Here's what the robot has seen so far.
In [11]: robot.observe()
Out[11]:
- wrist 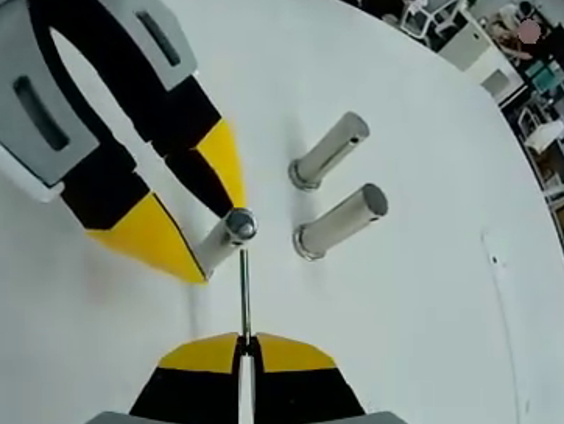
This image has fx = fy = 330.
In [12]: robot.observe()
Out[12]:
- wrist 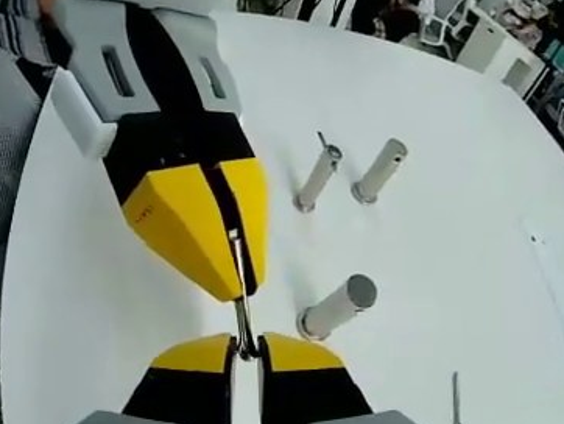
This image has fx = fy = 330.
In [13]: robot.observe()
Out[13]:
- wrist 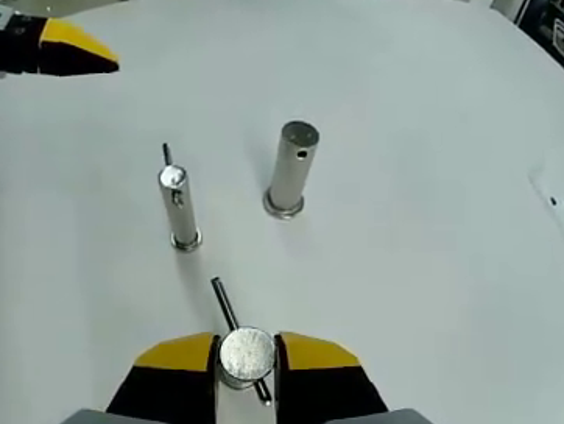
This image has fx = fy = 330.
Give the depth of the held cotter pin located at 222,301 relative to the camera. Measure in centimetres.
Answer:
17.2
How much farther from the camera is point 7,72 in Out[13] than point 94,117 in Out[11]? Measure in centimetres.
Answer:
3.0
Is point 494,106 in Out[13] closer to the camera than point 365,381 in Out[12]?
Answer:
No
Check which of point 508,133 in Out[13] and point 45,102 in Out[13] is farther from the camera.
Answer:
point 508,133 in Out[13]
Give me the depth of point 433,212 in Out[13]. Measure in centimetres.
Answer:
23.3
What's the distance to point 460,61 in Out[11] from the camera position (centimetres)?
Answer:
276.8
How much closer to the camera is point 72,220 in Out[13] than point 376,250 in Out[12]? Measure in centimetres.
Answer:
8.7
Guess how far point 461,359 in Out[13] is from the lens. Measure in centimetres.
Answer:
17.6
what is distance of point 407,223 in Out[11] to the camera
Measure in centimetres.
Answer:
28.4
